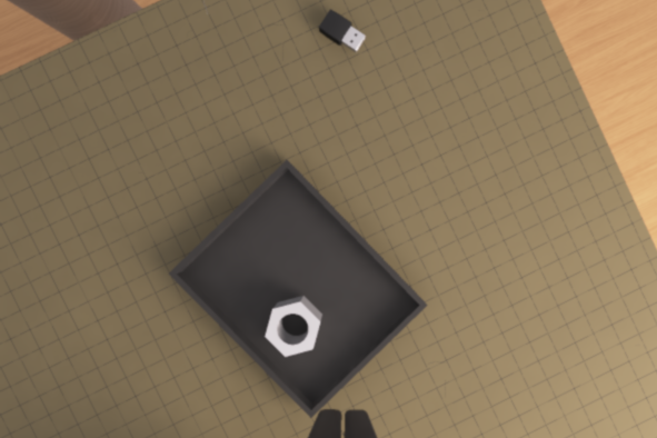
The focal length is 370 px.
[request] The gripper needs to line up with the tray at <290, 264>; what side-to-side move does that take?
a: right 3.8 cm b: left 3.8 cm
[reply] b
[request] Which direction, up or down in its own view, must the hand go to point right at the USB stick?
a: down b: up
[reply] b
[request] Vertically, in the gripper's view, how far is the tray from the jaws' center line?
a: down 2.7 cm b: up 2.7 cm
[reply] b
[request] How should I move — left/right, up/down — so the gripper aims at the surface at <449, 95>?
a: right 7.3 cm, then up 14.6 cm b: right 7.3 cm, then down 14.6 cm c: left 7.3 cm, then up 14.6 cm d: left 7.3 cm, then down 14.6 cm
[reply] a
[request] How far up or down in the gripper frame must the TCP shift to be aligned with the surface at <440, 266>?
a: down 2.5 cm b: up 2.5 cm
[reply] b
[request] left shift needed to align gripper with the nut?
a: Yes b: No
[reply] a
